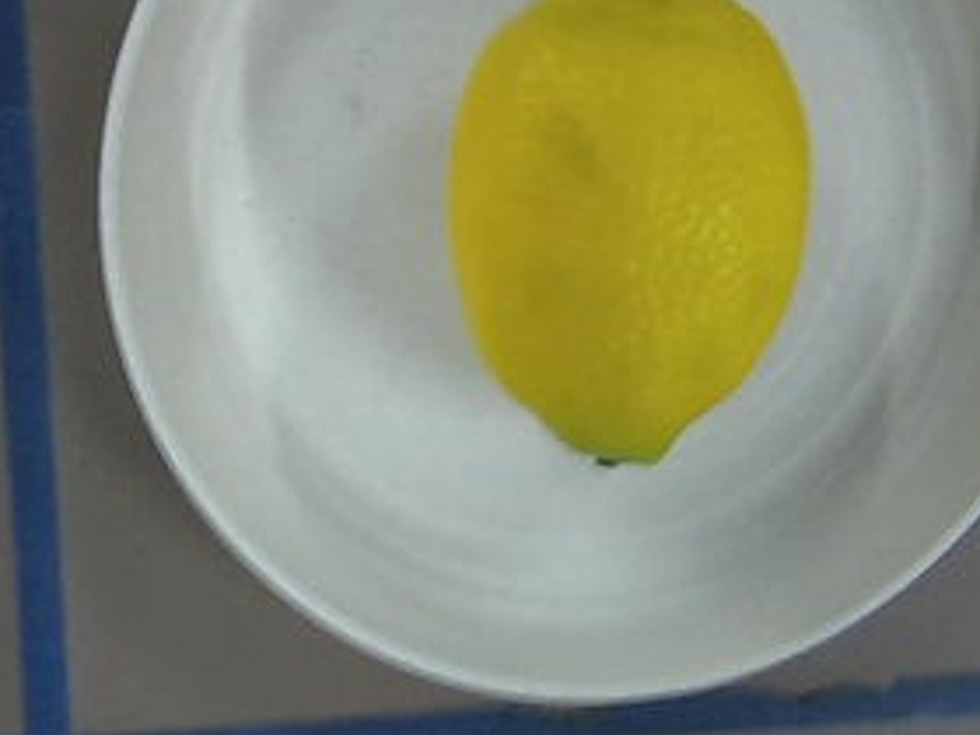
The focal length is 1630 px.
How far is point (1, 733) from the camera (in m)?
0.348
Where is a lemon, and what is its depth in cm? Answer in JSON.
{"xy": [631, 131], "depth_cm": 27.0}
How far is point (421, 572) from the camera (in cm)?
33.8
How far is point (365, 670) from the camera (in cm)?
35.2
